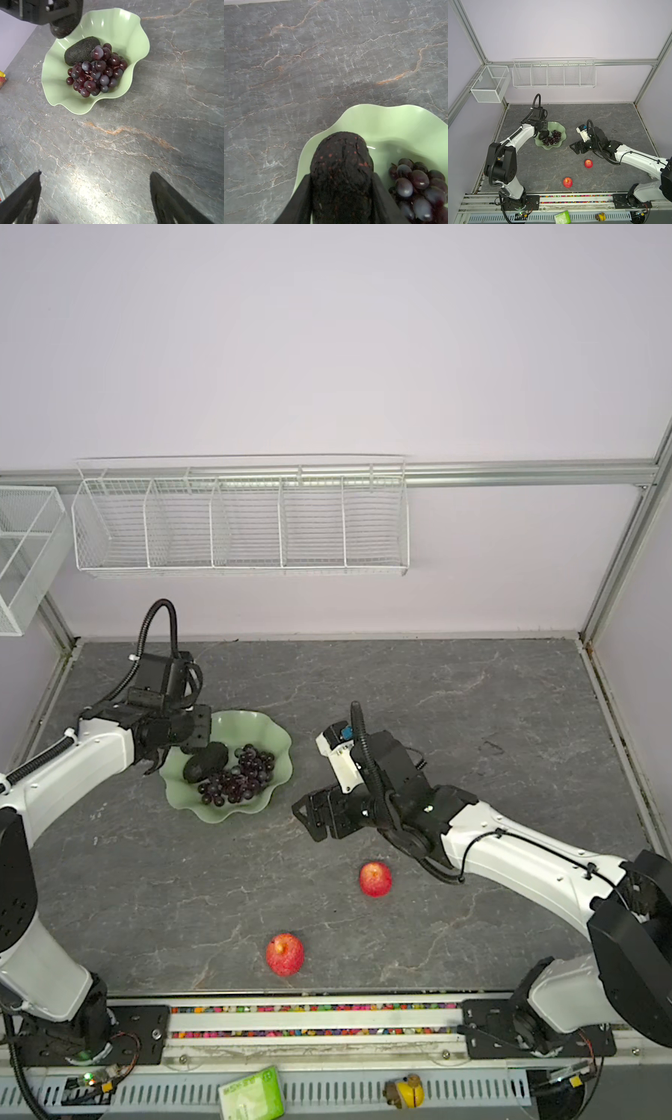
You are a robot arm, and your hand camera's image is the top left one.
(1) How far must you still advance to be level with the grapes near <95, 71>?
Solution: 0.166 m
